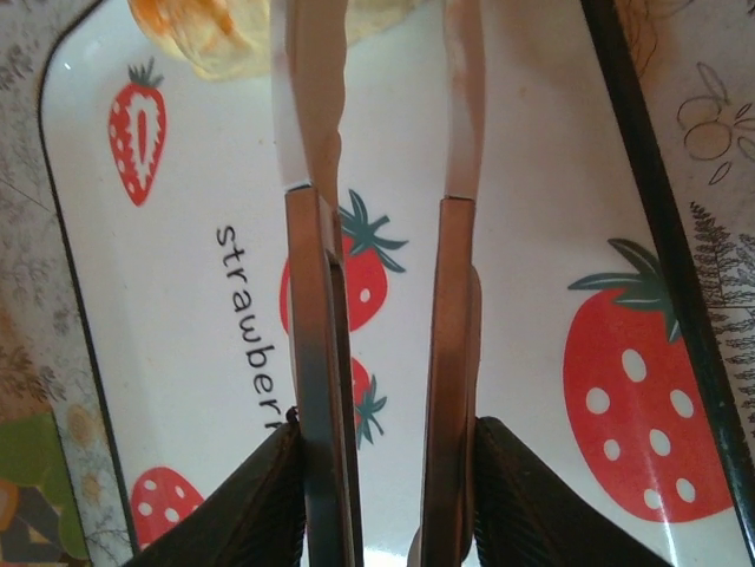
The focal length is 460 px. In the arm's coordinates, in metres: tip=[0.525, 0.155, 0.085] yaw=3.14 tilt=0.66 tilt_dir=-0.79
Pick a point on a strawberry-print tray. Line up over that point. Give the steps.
Strawberry-print tray: pixel (178, 306)
Going straight down, the gripper lands at: (388, 441)
Error right in the picture: about -0.150 m
Error up in the picture: about 0.023 m
Picture right, in the arm's axes = (cos(yaw), sin(yaw)) = (cos(3.14), sin(3.14)) = (-1.000, 0.002)
Picture up, in the arm's axes = (-sin(yaw), cos(yaw)) = (-0.002, -1.000)
Move = error right * picture right + error up * picture up = -0.150 * (-1.000, 0.002) + 0.023 * (-0.002, -1.000) = (0.150, -0.023) m
Goal = tip + move = (0.525, 0.155) + (0.150, -0.023) = (0.675, 0.132) m
Distance to move = sqrt(0.150^2 + (-0.023)^2) = 0.152 m
Already lined up (within 0.02 m)? 0.152 >= 0.02, so no
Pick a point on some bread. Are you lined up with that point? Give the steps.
Bread: pixel (208, 31)
Going straight down, the gripper lands at: (388, 441)
Error right in the picture: about -0.077 m
Error up in the picture: about 0.117 m
Picture right, in the arm's axes = (cos(yaw), sin(yaw)) = (cos(3.14), sin(3.14)) = (-1.000, 0.002)
Picture up, in the arm's axes = (-sin(yaw), cos(yaw)) = (-0.002, -1.000)
Move = error right * picture right + error up * picture up = -0.077 * (-1.000, 0.002) + 0.117 * (-0.002, -1.000) = (0.077, -0.117) m
Goal = tip + move = (0.525, 0.155) + (0.077, -0.117) = (0.602, 0.038) m
Distance to move = sqrt(0.077^2 + (-0.117)^2) = 0.140 m
Lined up (within 0.02 m)? 0.140 >= 0.02, so no
